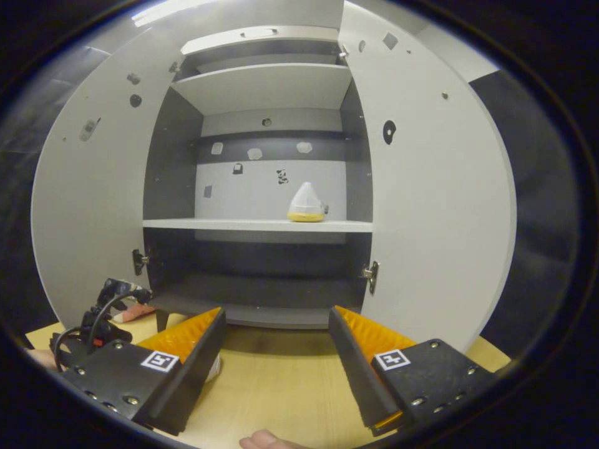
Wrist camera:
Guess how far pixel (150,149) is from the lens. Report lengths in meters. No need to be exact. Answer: 0.32 m.
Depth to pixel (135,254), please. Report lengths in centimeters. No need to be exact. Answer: 29 cm.
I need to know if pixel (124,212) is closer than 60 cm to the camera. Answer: Yep.
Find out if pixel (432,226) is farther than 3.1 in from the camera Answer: Yep.
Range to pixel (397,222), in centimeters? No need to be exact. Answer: 24 cm.
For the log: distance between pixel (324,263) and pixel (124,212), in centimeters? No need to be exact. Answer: 52 cm.
